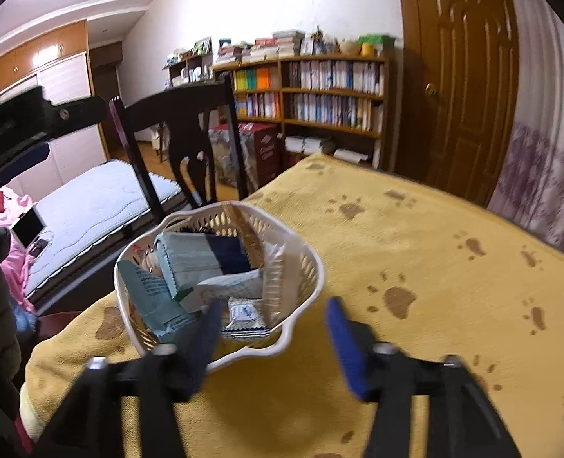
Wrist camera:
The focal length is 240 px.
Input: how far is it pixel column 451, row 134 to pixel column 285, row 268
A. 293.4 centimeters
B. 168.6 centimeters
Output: B
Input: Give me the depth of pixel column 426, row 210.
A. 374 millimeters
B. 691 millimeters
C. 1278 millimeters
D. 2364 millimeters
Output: A
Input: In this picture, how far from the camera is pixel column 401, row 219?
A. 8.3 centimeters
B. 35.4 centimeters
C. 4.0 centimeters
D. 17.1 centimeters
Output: B
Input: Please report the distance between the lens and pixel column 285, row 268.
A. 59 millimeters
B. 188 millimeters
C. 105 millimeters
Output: B
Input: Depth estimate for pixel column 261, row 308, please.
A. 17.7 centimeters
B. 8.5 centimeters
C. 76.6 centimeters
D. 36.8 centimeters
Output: A
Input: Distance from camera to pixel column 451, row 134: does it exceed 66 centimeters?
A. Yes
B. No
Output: A
